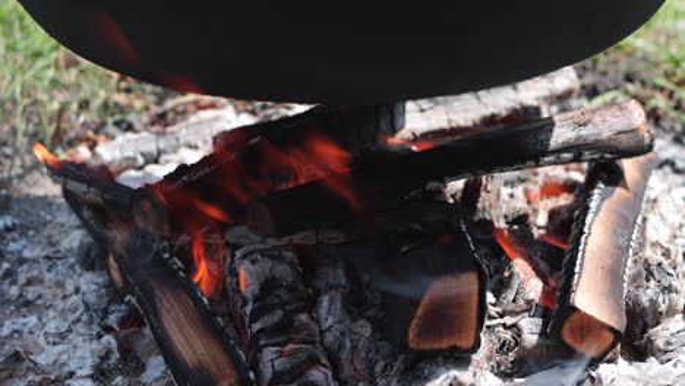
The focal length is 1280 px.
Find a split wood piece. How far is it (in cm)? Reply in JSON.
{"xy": [455, 165], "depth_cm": 102.9}
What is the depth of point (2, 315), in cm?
111.1
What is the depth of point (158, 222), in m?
1.039
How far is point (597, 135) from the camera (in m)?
1.058
